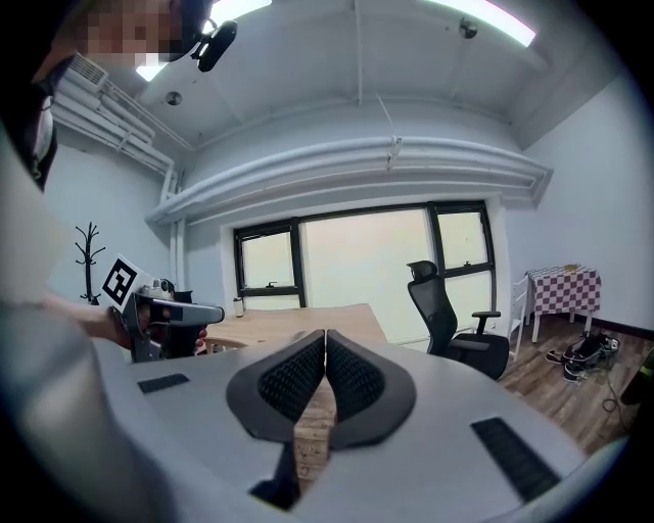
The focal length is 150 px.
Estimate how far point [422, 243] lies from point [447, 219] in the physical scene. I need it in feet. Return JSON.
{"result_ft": 1.6}
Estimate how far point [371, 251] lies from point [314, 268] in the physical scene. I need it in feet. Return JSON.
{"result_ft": 2.3}
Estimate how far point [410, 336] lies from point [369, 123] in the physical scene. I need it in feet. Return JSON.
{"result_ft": 8.6}
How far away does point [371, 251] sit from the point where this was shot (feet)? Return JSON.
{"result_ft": 5.9}
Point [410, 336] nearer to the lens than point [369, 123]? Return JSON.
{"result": false}
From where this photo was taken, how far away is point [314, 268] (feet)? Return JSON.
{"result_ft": 6.1}
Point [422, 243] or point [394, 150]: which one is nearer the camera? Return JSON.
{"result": "point [394, 150]"}
